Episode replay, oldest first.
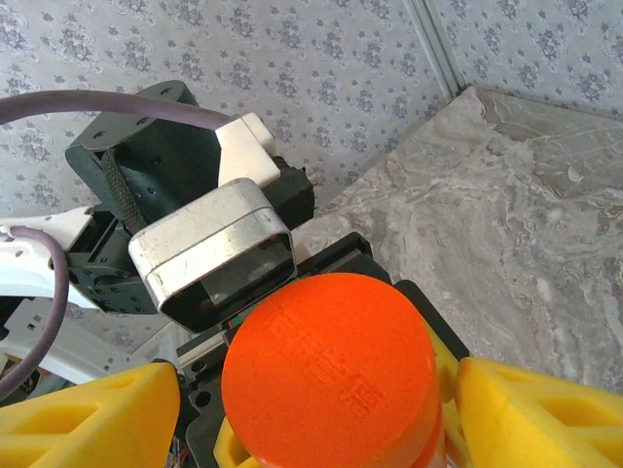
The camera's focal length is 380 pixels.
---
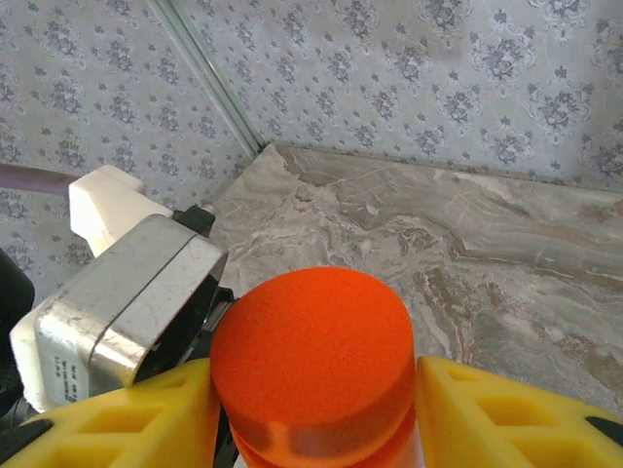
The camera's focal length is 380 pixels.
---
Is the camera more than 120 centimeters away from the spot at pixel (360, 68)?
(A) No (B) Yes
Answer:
A
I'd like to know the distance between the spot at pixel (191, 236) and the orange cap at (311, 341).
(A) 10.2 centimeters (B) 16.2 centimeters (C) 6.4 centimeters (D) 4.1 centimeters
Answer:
D
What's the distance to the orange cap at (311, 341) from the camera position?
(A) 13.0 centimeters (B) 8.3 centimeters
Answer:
B
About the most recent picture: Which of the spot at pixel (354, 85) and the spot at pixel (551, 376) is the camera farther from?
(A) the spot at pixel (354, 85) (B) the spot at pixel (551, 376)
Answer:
A
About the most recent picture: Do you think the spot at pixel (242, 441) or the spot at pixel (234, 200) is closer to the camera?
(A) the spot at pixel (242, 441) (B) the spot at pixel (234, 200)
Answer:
A
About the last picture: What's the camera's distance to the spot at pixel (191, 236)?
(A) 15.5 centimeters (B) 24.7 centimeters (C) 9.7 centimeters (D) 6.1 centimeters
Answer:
C
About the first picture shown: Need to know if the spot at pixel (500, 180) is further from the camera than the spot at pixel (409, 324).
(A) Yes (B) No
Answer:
A
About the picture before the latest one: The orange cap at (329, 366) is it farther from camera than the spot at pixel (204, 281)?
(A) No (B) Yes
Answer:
A
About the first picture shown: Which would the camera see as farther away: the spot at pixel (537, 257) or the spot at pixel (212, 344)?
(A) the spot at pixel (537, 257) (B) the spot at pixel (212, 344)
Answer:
A
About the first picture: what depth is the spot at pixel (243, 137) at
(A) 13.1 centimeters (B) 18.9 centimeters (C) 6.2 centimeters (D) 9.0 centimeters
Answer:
A
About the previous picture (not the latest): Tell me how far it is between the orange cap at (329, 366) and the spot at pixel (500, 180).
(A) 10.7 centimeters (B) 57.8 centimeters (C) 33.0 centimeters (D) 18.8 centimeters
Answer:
B
